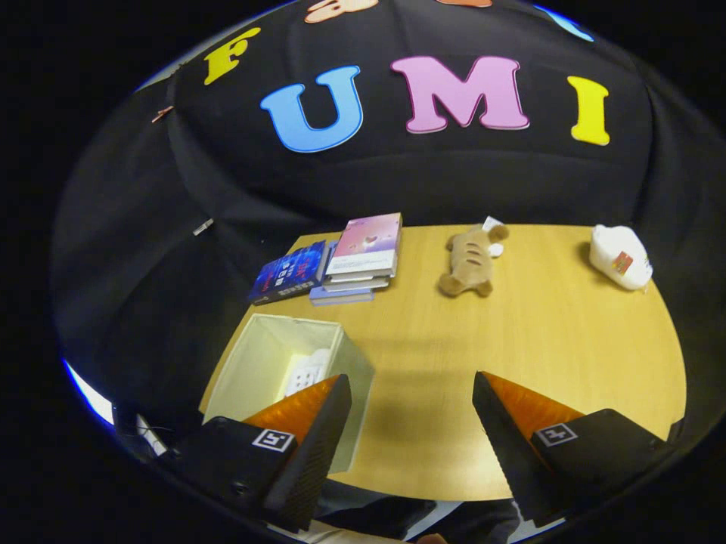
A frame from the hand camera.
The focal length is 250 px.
(1) how far away is the spot at (608, 190) from the camera in this shot
Reply in plain English.
Solution: The spot at (608, 190) sits about 15.1 inches away.
(2) Please tell me whether the spot at (367, 292) or the spot at (434, 314) is farther from the camera. Reply in plain English.
Solution: The spot at (367, 292), it's more distant.
(3) What's the range from the camera to the spot at (286, 409)? Reply in plain English.
Solution: It's about 3.7 inches away.
(4) The spot at (516, 279) or the spot at (292, 417), farther from camera? Reply in plain English.
Solution: The spot at (516, 279) is the farther one.
(5) Please tell me the depth of the spot at (370, 341) as seen from the camera. Reply in plain English.
Solution: 15.2 inches or so.
(6) How far is the spot at (434, 314) to the spot at (608, 190)? Reply in plain English.
Solution: I get 24.9 inches.
(7) Any idea how far the spot at (286, 409) is from the spot at (370, 341)? Reply in plain English.
Solution: About 11.9 inches, straight-line.
